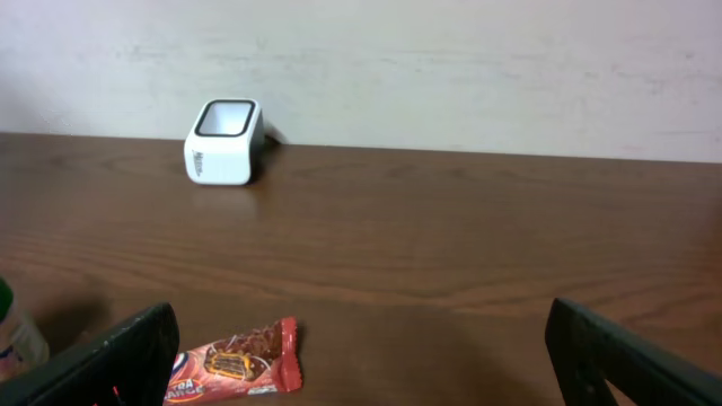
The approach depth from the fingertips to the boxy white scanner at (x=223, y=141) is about 39 centimetres.
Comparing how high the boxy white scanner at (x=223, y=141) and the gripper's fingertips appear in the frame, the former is higher.
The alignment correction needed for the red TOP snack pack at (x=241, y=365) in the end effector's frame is 8 centimetres to the left and 13 centimetres down.
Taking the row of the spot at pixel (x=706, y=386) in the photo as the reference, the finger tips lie above it.
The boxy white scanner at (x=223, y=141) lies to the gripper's left.
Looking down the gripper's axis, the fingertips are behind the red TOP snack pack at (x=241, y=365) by 10 centimetres.
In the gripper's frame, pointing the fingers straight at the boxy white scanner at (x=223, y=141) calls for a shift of 17 centimetres to the left and 5 centimetres down.
